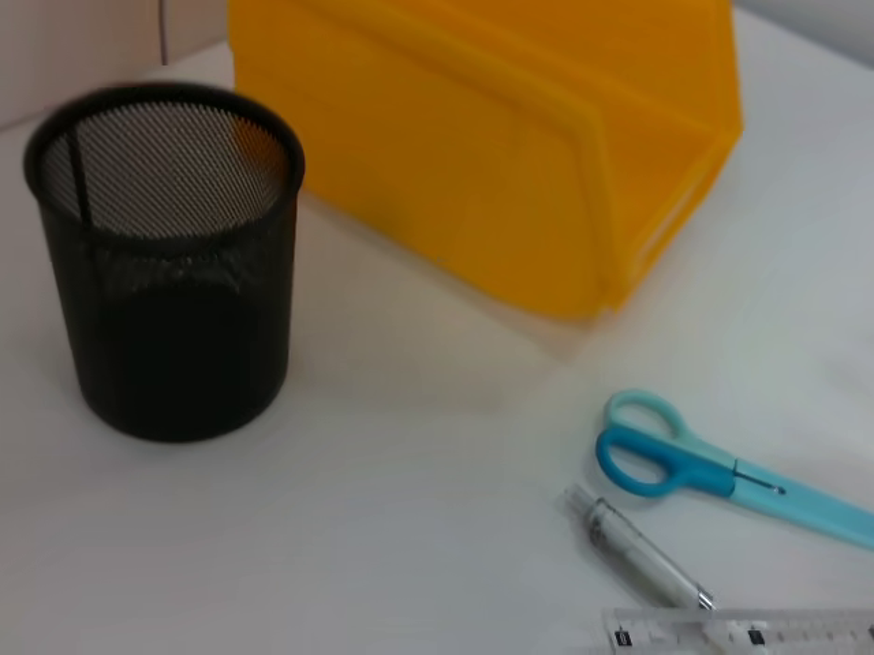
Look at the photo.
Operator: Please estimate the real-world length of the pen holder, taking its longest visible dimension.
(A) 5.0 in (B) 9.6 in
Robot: (A) 5.0 in
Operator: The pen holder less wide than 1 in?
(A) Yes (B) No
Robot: (B) No
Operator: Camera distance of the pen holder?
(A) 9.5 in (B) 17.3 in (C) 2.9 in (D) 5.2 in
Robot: (A) 9.5 in
